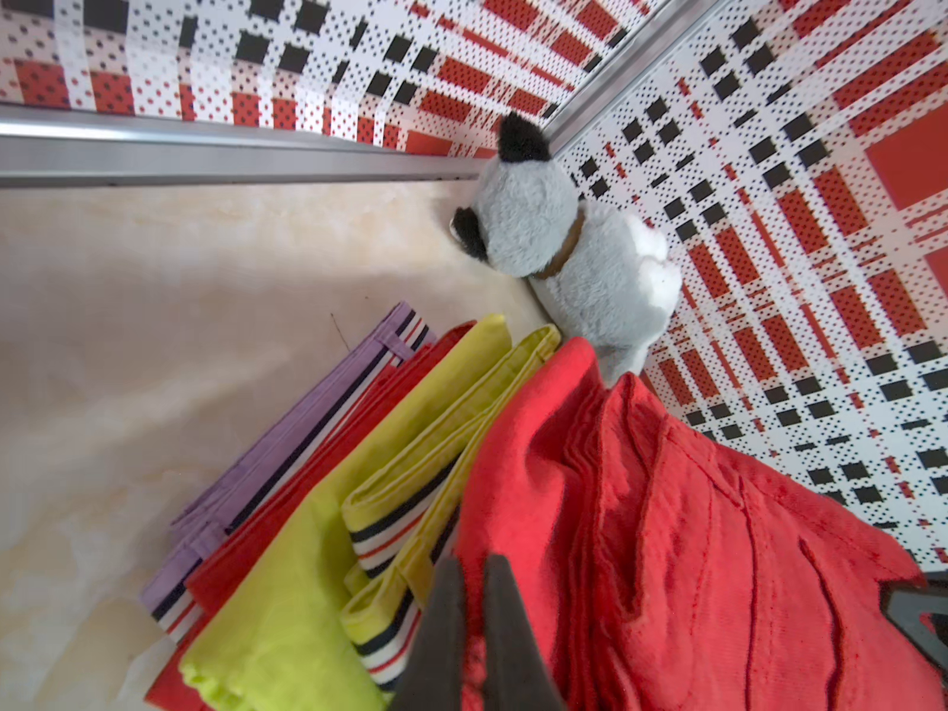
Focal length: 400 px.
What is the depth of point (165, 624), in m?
0.160
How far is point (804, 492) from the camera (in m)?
0.258
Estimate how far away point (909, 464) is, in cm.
44.6
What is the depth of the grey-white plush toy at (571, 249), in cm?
37.9
